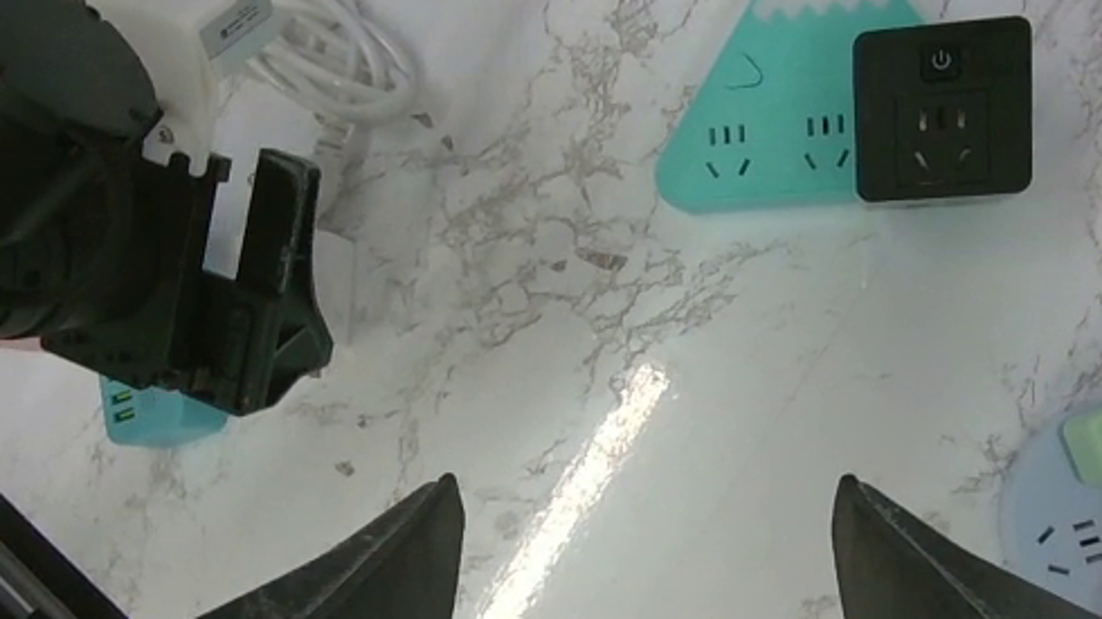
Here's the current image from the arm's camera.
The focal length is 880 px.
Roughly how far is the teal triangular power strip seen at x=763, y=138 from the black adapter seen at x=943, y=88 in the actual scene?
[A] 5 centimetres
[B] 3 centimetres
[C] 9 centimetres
[C]
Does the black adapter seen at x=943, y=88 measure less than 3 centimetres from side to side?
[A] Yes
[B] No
[B]
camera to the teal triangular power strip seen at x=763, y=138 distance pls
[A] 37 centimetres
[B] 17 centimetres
[A]
